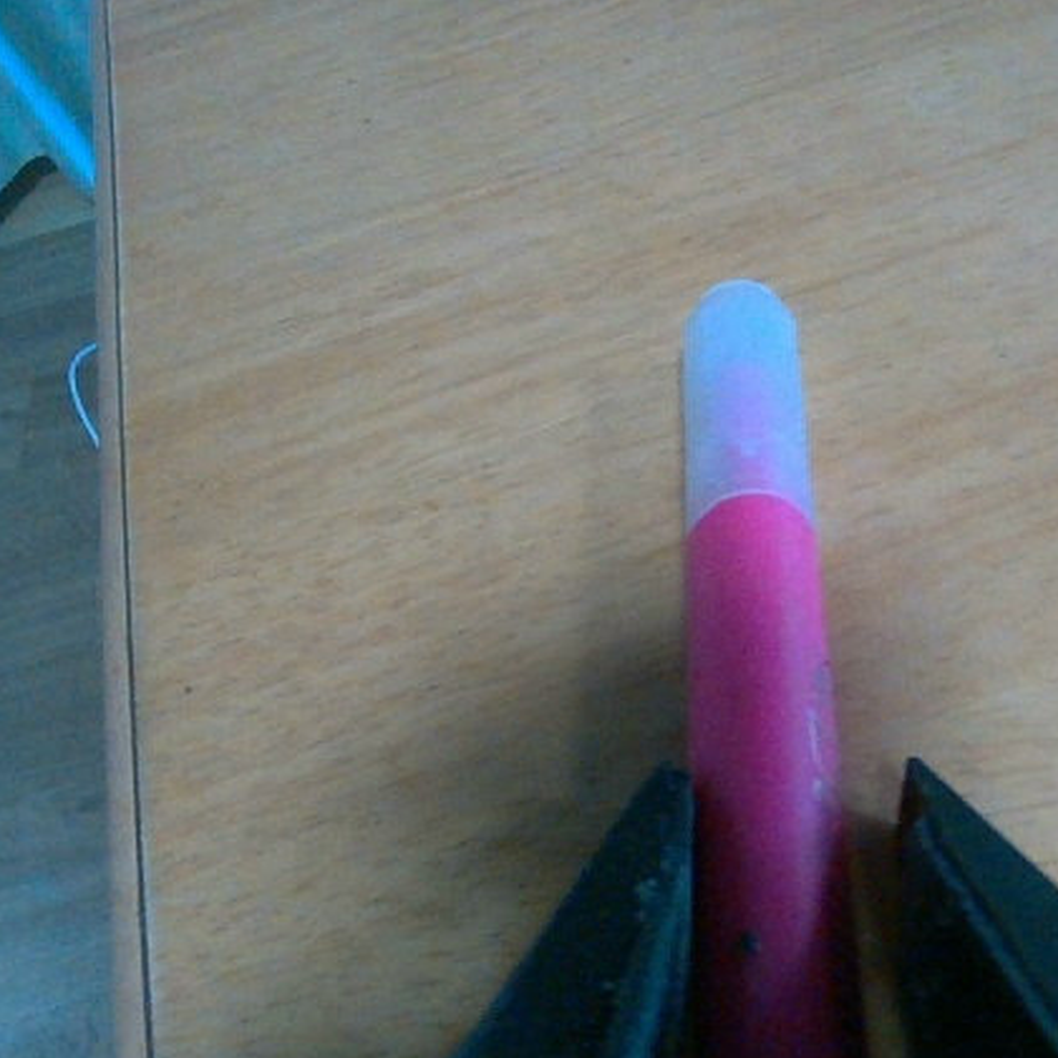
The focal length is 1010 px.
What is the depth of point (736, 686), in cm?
9.3
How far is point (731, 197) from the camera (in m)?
0.154
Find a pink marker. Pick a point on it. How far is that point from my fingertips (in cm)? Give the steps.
Where the fingertips would meet: pixel (767, 826), depth ≈ 10.2 cm
Pink marker: pixel (777, 1001), depth ≈ 7.9 cm
Ahead = object depth − fingertip depth = 7.9 − 10.2 = -2.3 cm
Right of the fingertips ≈ -0.1 cm
Down from the fingertips ≈ 0.9 cm
Straight-line distance = √(ahead² + right² + down²) = √((-2.3)² + (-0.1)² + 0.9²) = 2.5 cm
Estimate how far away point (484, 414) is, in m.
0.137
